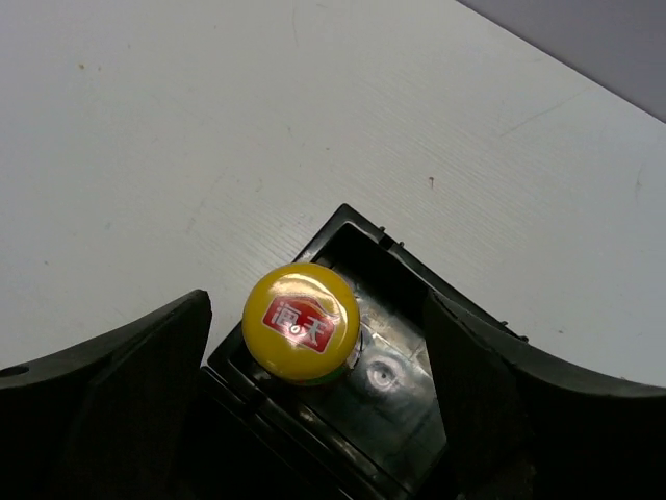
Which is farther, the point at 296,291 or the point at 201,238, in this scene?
the point at 201,238

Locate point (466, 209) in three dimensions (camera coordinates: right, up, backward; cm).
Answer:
(10.6, 3.7, -32.5)

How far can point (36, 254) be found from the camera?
31.0 centimetres

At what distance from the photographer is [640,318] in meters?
0.306

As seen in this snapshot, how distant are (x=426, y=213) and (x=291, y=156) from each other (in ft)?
0.386

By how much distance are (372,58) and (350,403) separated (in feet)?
0.943

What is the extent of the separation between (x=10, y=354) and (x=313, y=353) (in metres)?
0.296

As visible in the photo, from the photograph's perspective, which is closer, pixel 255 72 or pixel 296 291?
pixel 296 291

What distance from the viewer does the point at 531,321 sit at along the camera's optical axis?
0.998ft

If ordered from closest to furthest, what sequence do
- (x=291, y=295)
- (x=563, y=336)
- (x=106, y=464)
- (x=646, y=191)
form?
(x=106, y=464), (x=291, y=295), (x=563, y=336), (x=646, y=191)

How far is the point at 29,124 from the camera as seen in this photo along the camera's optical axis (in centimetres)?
33.6

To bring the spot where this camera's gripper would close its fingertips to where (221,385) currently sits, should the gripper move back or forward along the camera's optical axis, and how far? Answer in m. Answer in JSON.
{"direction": "forward", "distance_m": 0.064}

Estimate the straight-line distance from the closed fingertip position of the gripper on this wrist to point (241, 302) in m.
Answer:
0.167

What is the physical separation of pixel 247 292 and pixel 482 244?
0.607 feet

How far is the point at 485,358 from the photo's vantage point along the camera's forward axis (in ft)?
0.299

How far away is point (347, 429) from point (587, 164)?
0.288m

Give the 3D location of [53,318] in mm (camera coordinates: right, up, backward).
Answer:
(-207, -46, -298)

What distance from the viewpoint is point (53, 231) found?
1.031 ft

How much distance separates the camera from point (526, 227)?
32.2cm

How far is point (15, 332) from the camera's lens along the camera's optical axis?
29.5cm

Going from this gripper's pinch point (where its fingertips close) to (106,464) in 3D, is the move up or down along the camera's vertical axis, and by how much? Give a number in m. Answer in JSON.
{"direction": "down", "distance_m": 0.027}

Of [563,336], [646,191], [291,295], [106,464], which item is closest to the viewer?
[106,464]

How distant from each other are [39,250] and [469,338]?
335 mm

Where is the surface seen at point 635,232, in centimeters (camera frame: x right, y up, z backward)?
(24.2, 1.9, -32.2)

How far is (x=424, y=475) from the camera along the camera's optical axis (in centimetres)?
27.5

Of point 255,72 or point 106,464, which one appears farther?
point 255,72

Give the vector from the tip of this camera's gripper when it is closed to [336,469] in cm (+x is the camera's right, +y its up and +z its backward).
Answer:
(0.8, -9.1, -5.6)
